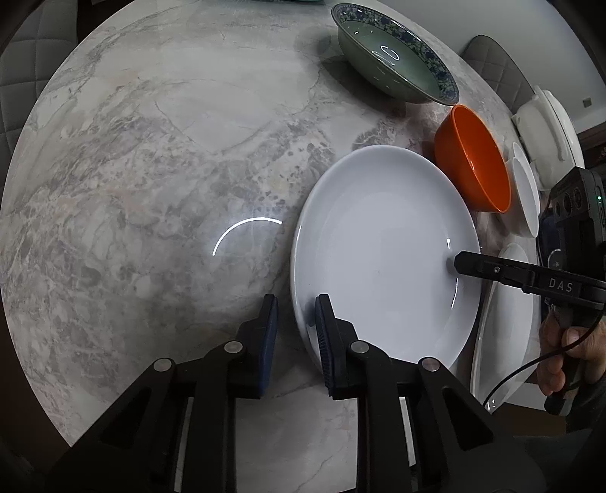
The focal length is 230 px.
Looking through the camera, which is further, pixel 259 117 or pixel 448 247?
pixel 448 247

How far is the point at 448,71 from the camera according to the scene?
16.4cm

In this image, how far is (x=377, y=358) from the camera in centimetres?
6.9

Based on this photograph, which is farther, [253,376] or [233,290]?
[233,290]

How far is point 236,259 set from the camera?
12.7 centimetres

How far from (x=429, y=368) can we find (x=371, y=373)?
21mm

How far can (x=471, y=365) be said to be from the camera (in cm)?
17.2

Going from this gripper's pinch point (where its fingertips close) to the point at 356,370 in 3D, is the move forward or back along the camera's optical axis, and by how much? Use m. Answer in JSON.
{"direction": "back", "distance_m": 0.061}

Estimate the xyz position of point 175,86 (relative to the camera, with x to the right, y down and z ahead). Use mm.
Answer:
(-89, -117, 128)

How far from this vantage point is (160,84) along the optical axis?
124 mm

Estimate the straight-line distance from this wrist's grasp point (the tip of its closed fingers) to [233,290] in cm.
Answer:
3.6

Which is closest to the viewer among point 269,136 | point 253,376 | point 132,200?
point 253,376

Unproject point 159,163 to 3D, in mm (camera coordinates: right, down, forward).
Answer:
(-84, -49, 120)

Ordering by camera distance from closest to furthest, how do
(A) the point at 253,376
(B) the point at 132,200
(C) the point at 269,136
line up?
(A) the point at 253,376 → (B) the point at 132,200 → (C) the point at 269,136

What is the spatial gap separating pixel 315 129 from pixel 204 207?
3.76 inches

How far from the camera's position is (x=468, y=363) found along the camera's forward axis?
172 mm

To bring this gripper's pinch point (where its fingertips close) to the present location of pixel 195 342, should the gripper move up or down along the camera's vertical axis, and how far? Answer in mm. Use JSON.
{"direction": "down", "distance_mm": 21}

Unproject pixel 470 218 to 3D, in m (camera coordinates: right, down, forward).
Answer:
(0.153, -0.022, 0.160)

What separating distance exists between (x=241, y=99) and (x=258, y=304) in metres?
0.14

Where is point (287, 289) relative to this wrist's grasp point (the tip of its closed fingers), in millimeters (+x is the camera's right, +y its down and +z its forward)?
(-4, -8, 2)

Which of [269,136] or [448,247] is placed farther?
[448,247]

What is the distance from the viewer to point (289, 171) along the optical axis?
14.4cm

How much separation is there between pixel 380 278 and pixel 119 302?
16.4 cm

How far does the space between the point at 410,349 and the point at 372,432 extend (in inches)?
5.05

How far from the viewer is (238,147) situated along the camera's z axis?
5.36 inches

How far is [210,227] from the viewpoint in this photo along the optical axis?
12.5 cm

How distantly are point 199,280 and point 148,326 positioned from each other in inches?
1.65
